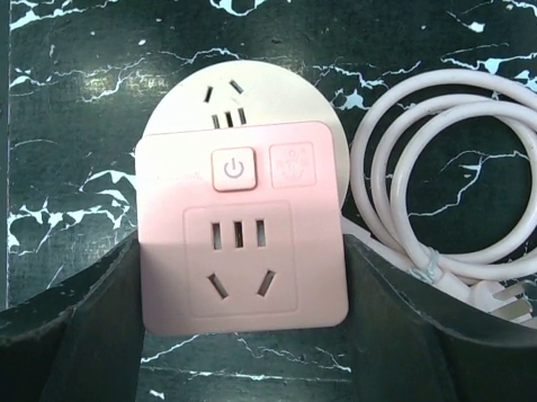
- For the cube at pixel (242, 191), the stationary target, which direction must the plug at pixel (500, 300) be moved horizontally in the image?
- left
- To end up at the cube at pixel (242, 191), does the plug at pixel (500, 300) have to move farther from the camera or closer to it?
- closer
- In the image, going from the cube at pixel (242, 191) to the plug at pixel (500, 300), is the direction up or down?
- down
